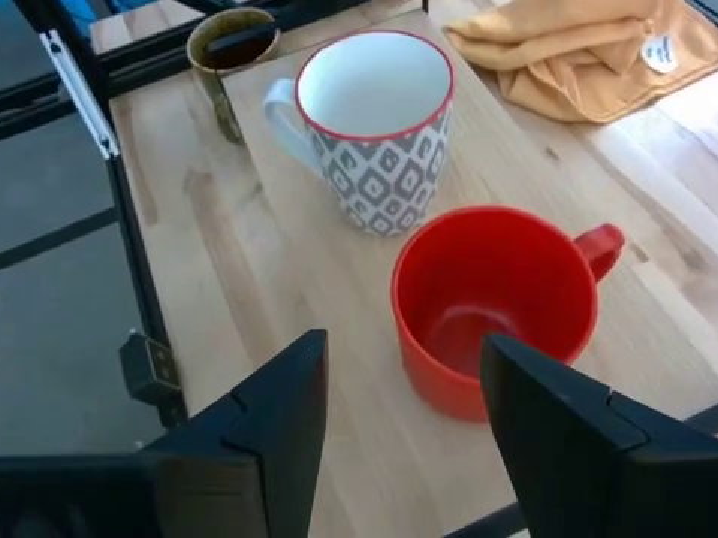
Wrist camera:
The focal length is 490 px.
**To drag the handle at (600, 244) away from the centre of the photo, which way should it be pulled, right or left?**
right

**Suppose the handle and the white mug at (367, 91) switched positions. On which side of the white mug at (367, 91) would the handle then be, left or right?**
left

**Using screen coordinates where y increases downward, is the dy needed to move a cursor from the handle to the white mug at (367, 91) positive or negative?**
negative

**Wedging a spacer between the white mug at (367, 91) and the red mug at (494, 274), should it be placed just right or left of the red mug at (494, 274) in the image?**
left

